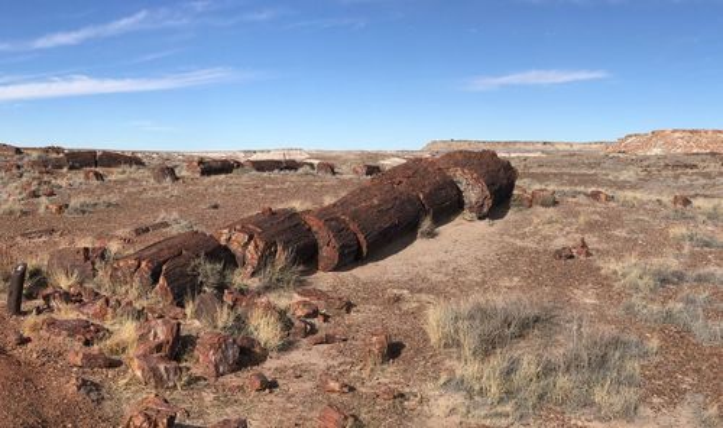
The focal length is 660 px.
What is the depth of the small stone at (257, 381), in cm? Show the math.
Edges: (245, 383), (272, 383)
Actual span ~ 29.3 cm
Apparent span = 272 - 245 = 27 px
Distance from the camera = focal length * actual span / apparent span = 660 * 29.3 / 27 = 716.2 cm
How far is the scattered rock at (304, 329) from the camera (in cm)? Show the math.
Edges: (290, 330), (317, 330)
Actual span ~ 37.2 cm
Apparent span = 317 - 290 = 27 px
Distance from the camera = focal length * actual span / apparent span = 660 * 37.2 / 27 = 909.3 cm
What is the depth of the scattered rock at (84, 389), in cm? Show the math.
Edges: (69, 381), (103, 397)
Actual span ~ 39.6 cm
Apparent span = sqrt((103 - 69)**2 + (397 - 381)**2) = 38 px
Distance from the camera = focal length * actual span / apparent span = 660 * 39.6 / 38 = 687.8 cm
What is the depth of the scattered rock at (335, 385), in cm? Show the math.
Edges: (319, 380), (354, 389)
Actual span ~ 39.4 cm
Apparent span = sqrt((354 - 319)**2 + (389 - 380)**2) = 36 px
Distance from the camera = focal length * actual span / apparent span = 660 * 39.4 / 36 = 722.3 cm
